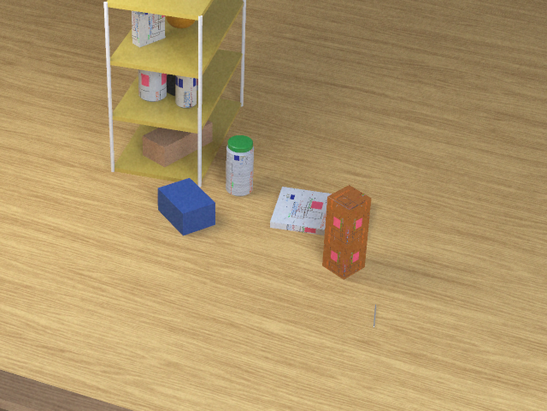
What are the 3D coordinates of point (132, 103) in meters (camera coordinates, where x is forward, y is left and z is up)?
(3.292, 0.360, 0.260)

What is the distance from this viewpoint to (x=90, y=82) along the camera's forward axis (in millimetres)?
3701

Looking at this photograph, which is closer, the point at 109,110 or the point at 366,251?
the point at 366,251

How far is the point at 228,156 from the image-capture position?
10.511 feet

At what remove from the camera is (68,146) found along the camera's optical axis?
11.225 ft

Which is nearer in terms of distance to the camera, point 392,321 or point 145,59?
point 392,321

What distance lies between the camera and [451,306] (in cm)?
293.5

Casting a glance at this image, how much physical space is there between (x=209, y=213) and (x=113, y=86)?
0.733 meters

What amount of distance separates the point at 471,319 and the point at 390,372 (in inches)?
10.54

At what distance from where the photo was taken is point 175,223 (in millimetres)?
3131

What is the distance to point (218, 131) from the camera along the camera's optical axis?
3490 mm

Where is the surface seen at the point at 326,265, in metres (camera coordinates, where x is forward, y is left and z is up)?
(3.028, -0.123, -0.139)

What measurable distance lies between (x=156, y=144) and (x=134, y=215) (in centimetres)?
23.1

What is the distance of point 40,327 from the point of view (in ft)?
9.269

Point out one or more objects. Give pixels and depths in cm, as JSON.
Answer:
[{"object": "box", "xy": [147, 27], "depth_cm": 319.5}]

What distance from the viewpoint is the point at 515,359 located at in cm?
279.7

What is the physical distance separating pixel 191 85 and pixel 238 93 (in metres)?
0.453

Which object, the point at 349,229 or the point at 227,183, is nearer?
the point at 349,229
